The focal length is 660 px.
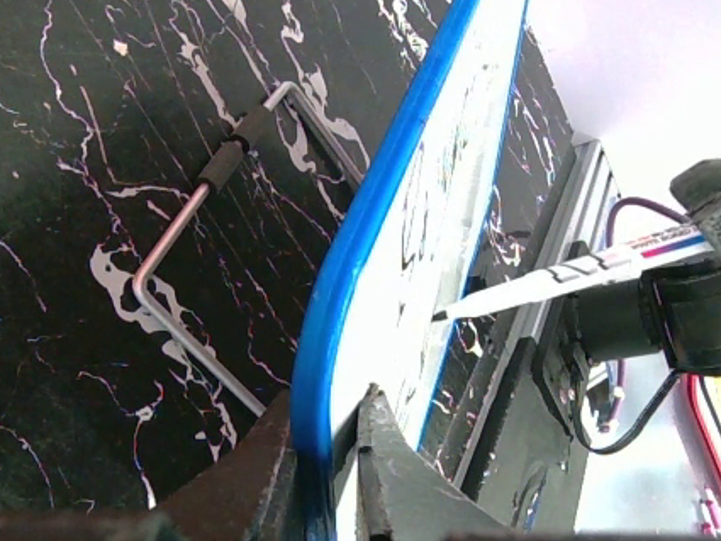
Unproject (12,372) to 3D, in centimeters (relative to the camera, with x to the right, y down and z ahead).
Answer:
(-10.4, 3.0, 19.1)

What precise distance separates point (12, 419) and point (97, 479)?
0.109 ft

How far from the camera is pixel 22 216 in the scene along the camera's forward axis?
0.679ft

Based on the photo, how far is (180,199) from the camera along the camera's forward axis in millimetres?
262

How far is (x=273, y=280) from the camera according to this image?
0.292m

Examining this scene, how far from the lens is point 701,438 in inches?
33.80

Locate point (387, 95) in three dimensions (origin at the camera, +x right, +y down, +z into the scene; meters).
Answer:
(0.016, -0.107, 0.417)

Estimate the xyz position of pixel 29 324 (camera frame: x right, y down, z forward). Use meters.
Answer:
(-0.103, 0.017, 0.199)

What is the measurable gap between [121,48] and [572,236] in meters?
0.469

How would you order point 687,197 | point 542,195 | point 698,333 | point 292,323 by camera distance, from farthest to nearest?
point 542,195, point 698,333, point 292,323, point 687,197

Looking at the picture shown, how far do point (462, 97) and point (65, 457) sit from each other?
0.157 meters

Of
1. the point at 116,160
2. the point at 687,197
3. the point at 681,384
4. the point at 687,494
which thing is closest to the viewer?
the point at 687,197

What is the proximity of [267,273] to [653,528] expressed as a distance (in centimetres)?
53.7

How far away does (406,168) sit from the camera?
123 millimetres

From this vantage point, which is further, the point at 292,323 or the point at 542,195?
the point at 542,195

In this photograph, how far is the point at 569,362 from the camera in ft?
1.738

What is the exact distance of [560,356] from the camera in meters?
0.517

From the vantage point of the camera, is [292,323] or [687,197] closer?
[687,197]

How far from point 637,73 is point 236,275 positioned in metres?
0.603

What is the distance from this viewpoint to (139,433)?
220 millimetres

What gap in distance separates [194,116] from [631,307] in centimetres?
38.6

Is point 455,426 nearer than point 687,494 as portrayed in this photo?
Yes

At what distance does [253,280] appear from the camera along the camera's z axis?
0.282 metres
